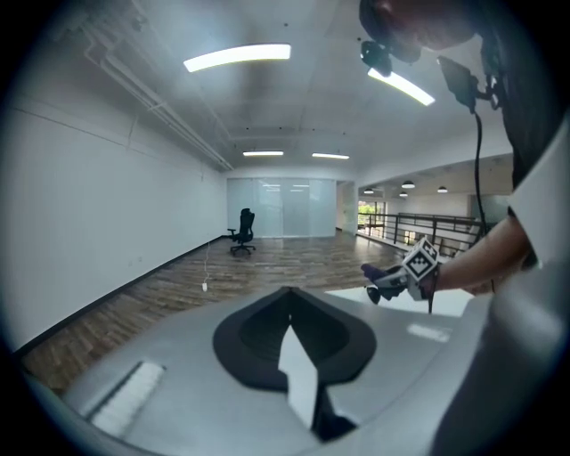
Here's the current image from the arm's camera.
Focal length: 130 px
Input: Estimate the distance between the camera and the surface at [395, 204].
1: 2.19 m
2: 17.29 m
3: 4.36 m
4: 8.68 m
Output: 3: 4.36 m
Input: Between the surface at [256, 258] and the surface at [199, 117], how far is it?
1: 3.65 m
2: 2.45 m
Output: 1: 3.65 m
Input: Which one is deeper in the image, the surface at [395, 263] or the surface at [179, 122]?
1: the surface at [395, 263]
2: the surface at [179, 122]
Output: 1: the surface at [395, 263]
